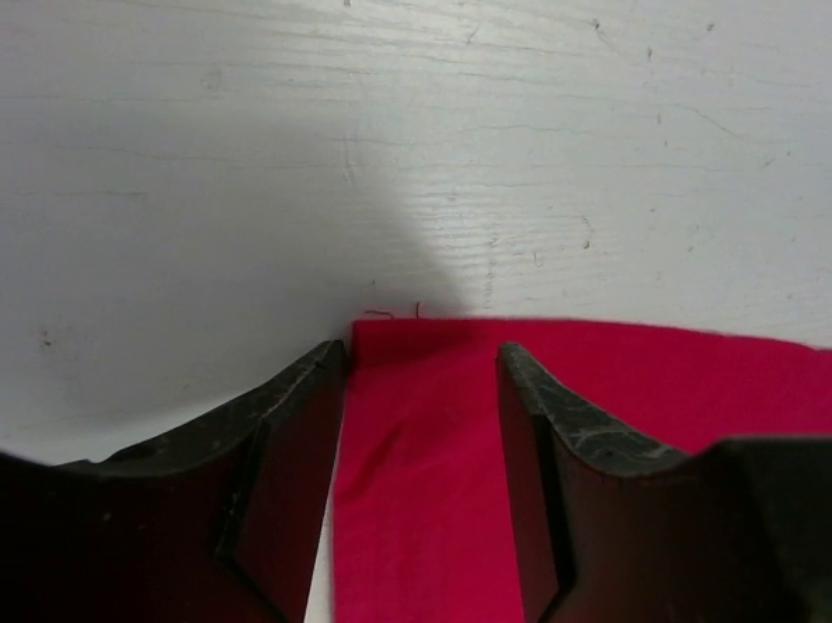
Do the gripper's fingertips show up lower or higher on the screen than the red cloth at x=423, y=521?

higher

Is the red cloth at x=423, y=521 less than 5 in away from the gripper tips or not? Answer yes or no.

yes

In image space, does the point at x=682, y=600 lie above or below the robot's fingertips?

below

